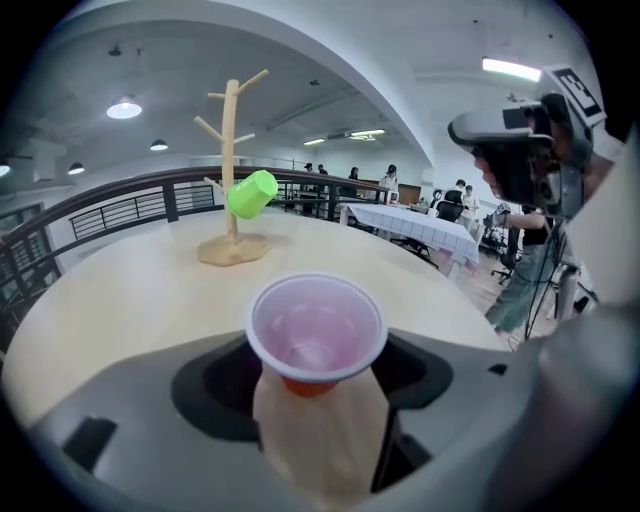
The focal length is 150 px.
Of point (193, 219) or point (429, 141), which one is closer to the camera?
point (193, 219)

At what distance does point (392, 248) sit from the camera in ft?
1.32

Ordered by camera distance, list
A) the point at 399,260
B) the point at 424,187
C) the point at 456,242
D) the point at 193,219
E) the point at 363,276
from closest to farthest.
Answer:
1. the point at 363,276
2. the point at 399,260
3. the point at 193,219
4. the point at 456,242
5. the point at 424,187

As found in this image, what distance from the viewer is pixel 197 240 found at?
1.113 feet

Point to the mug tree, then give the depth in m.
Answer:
[228,151], 0.224 m

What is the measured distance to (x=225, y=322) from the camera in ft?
0.48

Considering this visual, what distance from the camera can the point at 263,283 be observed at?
0.713 ft

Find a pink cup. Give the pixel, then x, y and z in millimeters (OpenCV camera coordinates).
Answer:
(317,335), at (-1, 60, 106)

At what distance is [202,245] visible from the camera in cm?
29.4

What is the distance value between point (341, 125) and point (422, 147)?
3.21 m

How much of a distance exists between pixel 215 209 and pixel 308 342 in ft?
3.28

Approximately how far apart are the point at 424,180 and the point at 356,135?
2.73m

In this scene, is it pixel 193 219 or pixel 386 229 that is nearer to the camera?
pixel 193 219

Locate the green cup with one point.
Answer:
(251,193)

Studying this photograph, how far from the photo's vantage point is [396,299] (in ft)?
0.67

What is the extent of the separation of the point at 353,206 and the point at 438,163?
201.48 inches

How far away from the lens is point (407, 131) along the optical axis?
2.00m

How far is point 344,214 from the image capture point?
46.90 inches

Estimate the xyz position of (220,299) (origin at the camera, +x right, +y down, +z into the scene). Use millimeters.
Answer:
(-130, 58, 176)

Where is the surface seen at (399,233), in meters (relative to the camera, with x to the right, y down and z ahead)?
(0.519, -0.146, 0.895)
